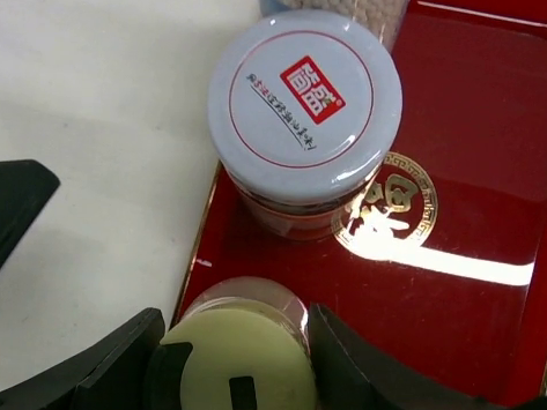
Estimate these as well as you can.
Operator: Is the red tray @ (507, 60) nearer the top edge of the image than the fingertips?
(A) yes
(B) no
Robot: A
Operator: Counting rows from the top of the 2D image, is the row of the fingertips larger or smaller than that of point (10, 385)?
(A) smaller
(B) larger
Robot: A
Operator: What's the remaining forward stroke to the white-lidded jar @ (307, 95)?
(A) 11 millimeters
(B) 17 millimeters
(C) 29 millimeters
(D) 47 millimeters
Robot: D
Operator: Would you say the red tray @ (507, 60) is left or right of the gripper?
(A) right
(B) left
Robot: A
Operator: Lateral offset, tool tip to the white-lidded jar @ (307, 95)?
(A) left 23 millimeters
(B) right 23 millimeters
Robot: B
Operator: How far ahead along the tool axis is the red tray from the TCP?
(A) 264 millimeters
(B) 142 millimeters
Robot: B
